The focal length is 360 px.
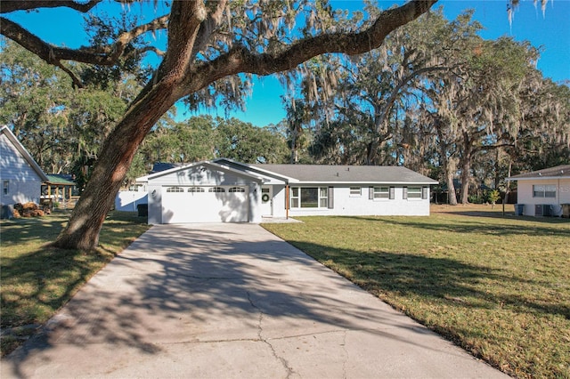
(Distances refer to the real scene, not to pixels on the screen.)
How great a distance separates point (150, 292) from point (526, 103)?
3394 cm

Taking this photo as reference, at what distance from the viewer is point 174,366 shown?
3.17 m

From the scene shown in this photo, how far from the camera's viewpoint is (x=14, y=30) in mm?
7340

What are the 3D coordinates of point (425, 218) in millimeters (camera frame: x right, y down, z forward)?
(7975, 1646, 20266)

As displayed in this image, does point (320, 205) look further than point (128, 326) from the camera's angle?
Yes

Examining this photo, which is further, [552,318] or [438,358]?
[552,318]

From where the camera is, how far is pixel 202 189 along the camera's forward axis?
57.2 ft

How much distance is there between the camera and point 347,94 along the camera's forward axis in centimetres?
2819

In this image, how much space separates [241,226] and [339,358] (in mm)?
12531

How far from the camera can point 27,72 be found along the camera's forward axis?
25922 mm

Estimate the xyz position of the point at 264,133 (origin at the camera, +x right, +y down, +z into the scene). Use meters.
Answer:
(-2.29, -6.47, 40.78)

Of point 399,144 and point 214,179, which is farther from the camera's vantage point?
point 399,144

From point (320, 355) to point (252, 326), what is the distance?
3.39 ft

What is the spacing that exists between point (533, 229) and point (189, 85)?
1495 cm

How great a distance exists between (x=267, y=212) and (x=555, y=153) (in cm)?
2895

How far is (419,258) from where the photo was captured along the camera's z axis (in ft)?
27.3

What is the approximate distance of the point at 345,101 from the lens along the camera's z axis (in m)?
28.3

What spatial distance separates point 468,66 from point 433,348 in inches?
911

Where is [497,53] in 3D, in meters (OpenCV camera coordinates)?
(12.75, -8.15, 21.39)

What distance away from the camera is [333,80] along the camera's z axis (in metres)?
12.8

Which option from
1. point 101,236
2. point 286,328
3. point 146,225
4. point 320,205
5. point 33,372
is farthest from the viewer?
point 320,205

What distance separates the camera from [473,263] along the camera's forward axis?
25.4 feet

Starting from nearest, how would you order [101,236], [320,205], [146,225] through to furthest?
1. [101,236]
2. [146,225]
3. [320,205]
